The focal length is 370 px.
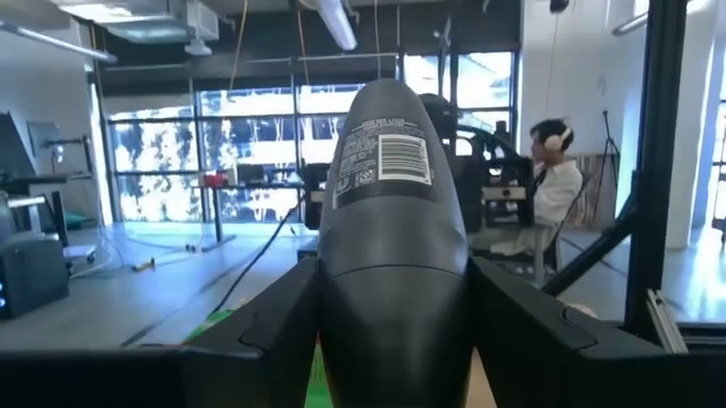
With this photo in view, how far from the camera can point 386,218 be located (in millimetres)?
97

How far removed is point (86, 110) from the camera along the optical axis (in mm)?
4650

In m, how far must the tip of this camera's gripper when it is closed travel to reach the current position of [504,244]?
2.066

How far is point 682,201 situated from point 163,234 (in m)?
5.829

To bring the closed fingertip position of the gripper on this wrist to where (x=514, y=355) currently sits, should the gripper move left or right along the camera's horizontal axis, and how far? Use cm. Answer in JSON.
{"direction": "right", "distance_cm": 2.2}

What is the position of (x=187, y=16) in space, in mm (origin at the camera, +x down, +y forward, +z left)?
(-2227, 4237, 2068)

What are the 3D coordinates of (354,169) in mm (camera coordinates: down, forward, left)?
(-11, 110, 3)

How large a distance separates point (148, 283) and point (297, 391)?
154.58 inches

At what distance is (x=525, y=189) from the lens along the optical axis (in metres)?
0.284

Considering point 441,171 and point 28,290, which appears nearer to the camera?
point 441,171

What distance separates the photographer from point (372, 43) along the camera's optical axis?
442.6cm

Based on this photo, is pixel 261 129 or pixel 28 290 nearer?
pixel 28 290

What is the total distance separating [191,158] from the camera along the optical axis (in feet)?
16.017

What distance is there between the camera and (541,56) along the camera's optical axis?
12.665ft

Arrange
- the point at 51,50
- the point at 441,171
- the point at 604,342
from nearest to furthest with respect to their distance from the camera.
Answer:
the point at 604,342 < the point at 441,171 < the point at 51,50

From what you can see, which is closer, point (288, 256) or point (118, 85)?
point (288, 256)

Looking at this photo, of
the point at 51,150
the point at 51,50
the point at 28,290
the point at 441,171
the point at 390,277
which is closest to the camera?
the point at 390,277

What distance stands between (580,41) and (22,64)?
609.7 centimetres

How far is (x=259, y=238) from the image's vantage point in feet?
15.630

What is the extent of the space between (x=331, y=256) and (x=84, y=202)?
568.7 cm

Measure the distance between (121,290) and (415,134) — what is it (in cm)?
388.8

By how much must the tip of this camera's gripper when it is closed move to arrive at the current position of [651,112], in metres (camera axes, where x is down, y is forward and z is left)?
(-0.158, 0.424, -0.411)

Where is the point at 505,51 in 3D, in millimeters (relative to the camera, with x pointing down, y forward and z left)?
(-1774, 4150, -1594)

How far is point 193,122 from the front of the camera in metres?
4.814

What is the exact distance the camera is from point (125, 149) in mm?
4984

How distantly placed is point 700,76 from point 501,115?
1733 mm

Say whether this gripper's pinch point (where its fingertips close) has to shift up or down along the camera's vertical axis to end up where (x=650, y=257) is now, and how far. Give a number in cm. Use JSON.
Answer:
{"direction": "down", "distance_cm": 5.9}
